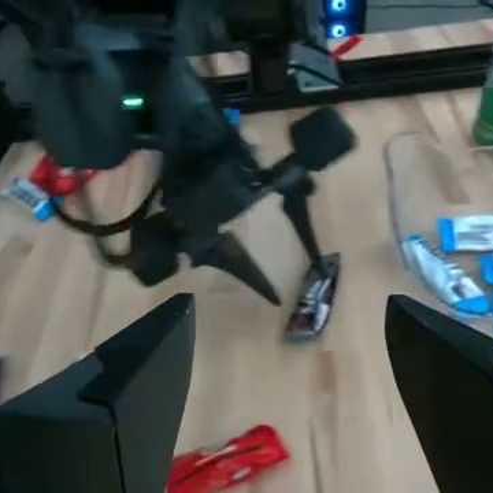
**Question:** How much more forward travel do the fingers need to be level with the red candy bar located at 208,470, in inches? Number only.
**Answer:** 4.4

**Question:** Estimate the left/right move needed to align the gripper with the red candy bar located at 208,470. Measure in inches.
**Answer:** 1.7 left

